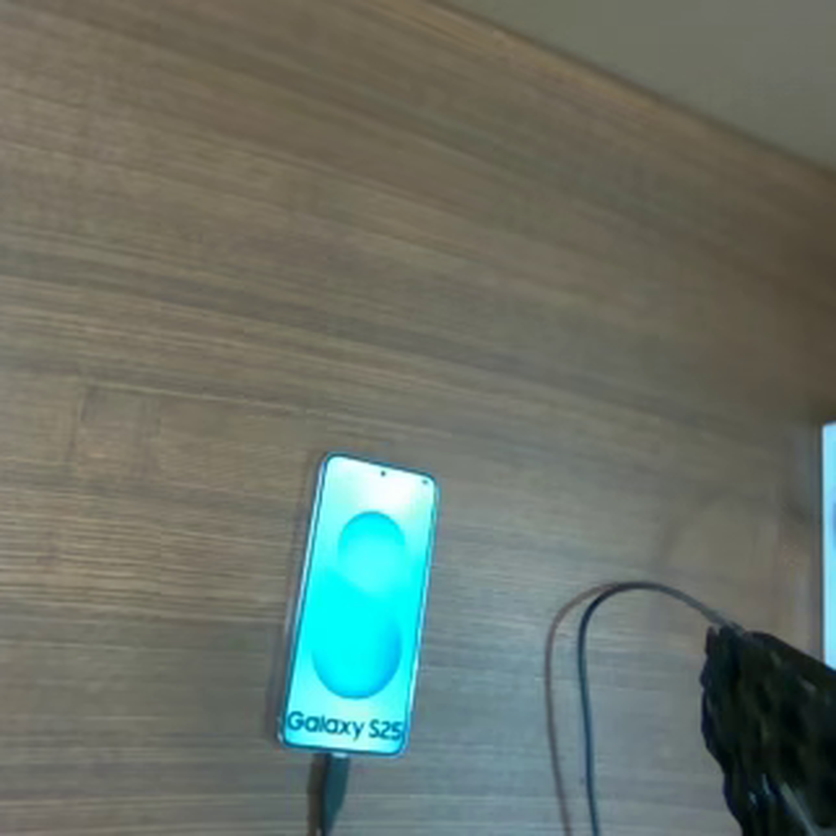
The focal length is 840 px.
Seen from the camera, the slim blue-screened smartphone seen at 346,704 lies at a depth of 42 cm.
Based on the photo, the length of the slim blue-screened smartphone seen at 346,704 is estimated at 14 cm.
